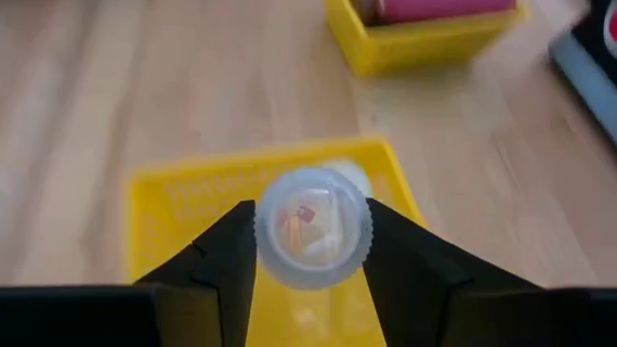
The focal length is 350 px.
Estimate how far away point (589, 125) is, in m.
0.303
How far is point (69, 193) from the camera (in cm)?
24.6
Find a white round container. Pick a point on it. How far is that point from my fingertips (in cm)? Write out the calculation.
Where the fingertips would meet: pixel (306, 213), depth ≈ 10.9 cm
White round container: pixel (312, 226), depth ≈ 9.4 cm
Ahead = object depth - fingertip depth = 9.4 - 10.9 = -1.5 cm
Right of the fingertips ≈ 0.0 cm
Down from the fingertips ≈ 0.1 cm
Straight-line distance = sqrt(ahead^2 + right^2 + down^2) = sqrt((-1.5)^2 + 0.0^2 + 0.1^2) = 1.5 cm
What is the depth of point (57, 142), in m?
0.267
